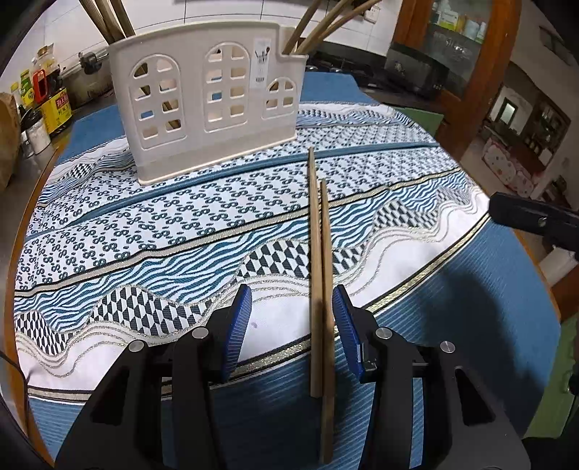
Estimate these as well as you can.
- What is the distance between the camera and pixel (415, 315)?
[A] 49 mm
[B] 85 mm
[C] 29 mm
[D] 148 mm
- D
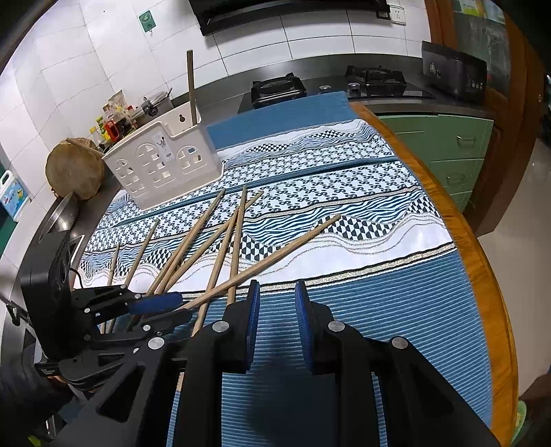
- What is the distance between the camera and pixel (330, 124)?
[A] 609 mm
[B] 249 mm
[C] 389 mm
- C
